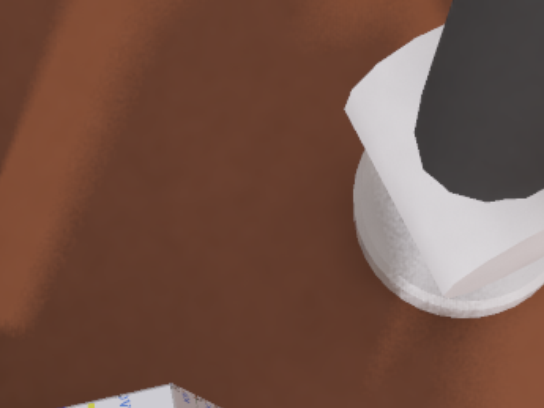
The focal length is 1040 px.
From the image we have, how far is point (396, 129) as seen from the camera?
44.5 centimetres

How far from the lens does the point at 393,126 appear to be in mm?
446

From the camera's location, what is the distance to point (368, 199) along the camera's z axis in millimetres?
536

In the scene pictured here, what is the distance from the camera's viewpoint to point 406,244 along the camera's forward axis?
1.733 ft

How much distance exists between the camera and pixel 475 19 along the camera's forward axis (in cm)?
31.4

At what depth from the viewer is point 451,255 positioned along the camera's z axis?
1.422 feet

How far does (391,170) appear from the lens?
0.454 meters

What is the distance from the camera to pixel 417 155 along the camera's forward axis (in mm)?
438
